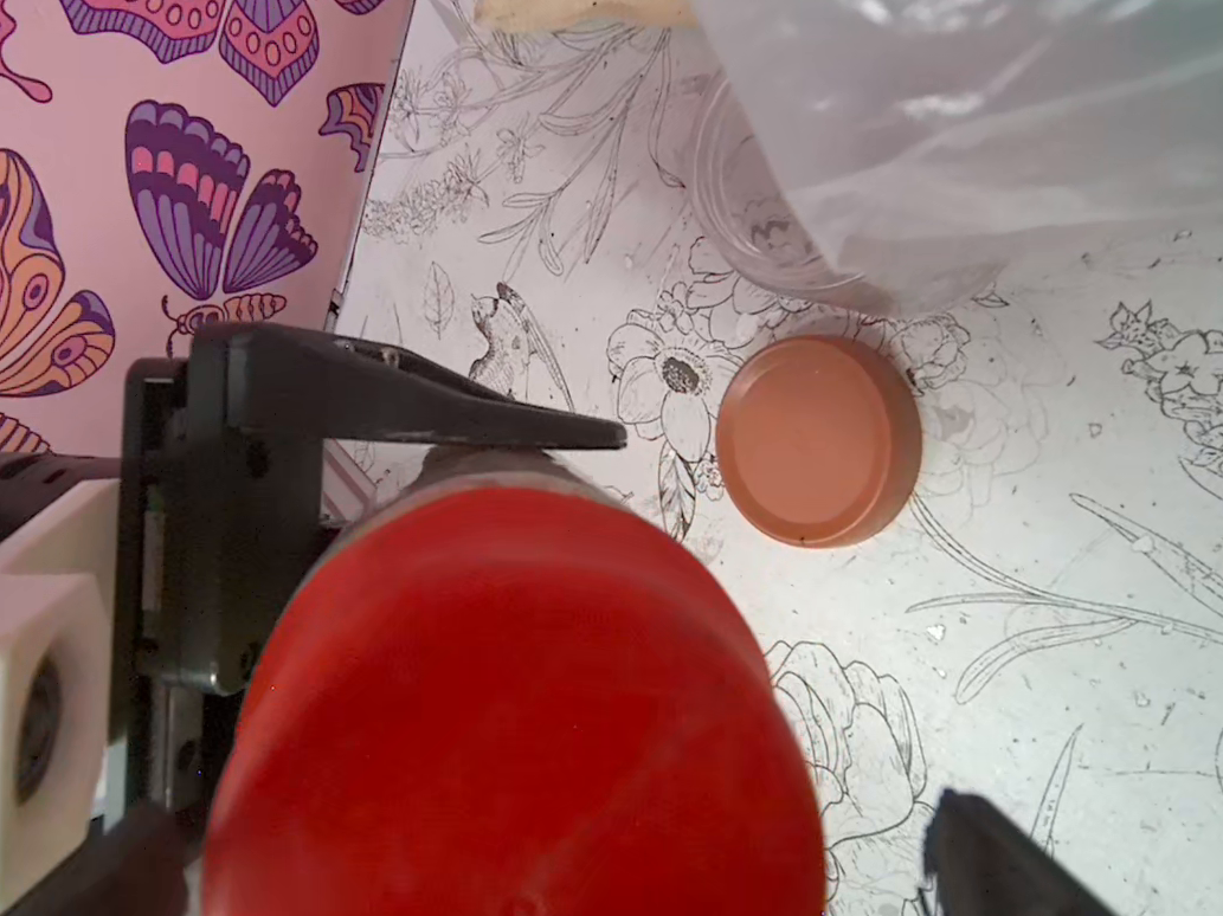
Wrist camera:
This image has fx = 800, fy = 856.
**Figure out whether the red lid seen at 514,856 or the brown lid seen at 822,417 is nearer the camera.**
The red lid, I think.

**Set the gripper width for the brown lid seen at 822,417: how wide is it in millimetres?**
Just about 82 mm.

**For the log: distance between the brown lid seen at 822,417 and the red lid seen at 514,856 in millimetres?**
About 269 mm.

